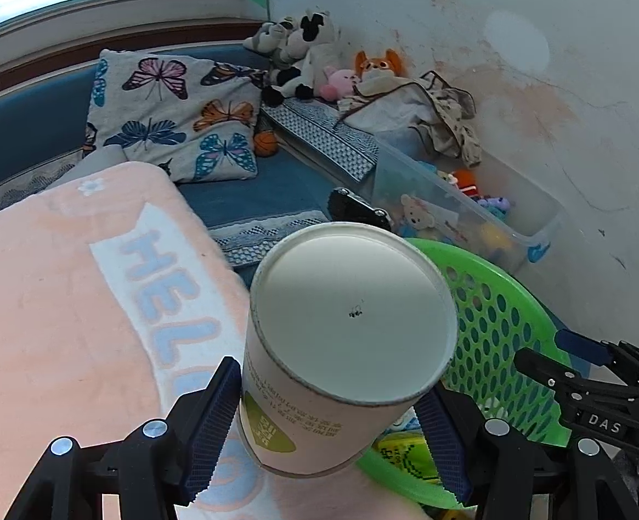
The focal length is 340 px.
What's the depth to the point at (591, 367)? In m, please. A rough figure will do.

about 0.68 m

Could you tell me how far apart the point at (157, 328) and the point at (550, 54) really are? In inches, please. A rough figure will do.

about 37 in

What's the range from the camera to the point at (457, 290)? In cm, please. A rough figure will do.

about 37 cm

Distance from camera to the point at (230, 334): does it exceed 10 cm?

yes

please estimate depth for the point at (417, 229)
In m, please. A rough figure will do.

about 0.75 m

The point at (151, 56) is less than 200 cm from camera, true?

yes

